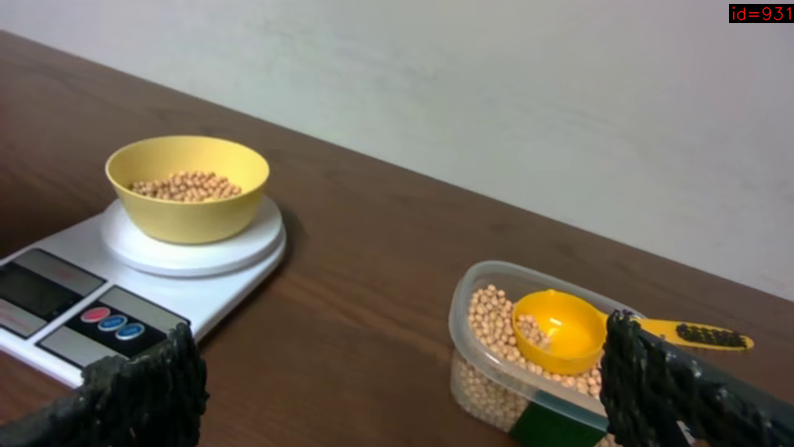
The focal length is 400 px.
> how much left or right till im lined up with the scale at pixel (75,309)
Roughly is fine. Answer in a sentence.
Lining my fingers up with the scale at pixel (75,309) takes a sideways move of 211 millimeters left.
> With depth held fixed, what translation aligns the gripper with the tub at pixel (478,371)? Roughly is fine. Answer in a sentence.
Depth aside, aligning with the tub at pixel (478,371) needs a move of 53 millimeters right and 121 millimeters down.
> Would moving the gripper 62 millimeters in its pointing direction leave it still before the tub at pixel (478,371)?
yes
